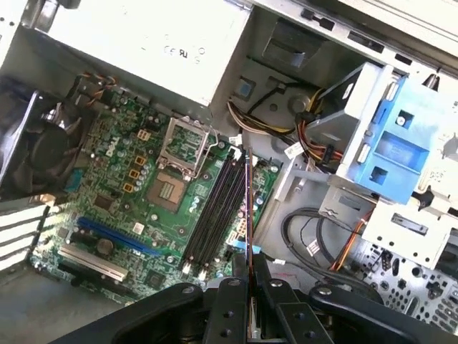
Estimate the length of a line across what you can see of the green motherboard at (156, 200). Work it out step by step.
True span ≈ 24.4 cm
Endpoints: (118, 301), (187, 122)
Apparent span = sqrt((187 - 118)^2 + (301 - 122)^2) = 192 px
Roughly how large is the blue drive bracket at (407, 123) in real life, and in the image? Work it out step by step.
True span ≈ 8.2 cm
Endpoints: (374, 192), (426, 87)
Apparent span = sqrt((426 - 374)^2 + (192 - 87)^2) = 117 px
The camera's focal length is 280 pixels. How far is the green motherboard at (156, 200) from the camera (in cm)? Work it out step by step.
Distance = focal length * true span / apparent span = 280 * 24.4 / 192 = 35.6 cm
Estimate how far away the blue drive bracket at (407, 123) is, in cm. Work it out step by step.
Distance = focal length * true span / apparent span = 280 * 8.2 / 117 = 19.6 cm
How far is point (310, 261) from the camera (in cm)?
36.9
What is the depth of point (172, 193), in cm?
35.2
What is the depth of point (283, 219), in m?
0.363
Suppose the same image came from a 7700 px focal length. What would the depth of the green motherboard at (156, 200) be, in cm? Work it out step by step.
Distance = focal length * true span / apparent span = 7700 * 24.4 / 192 = 978.5 cm
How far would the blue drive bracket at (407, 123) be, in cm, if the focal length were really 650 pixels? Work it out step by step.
Distance = focal length * true span / apparent span = 650 * 8.2 / 117 = 45.6 cm
